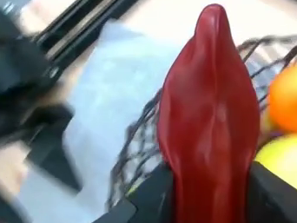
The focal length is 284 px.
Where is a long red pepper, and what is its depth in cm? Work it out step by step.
Position in the image: (207, 117)
Opposite edges: (159, 142), (256, 142)
Size in pixels = 256 − 159 = 97 px
Actual size ≈ 3.4 cm
Depth = focal length × actual size / size in pixels = 284 × 3.4 / 97 = 10.0 cm
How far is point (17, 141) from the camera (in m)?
0.289
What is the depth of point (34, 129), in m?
0.288
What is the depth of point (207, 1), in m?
0.422
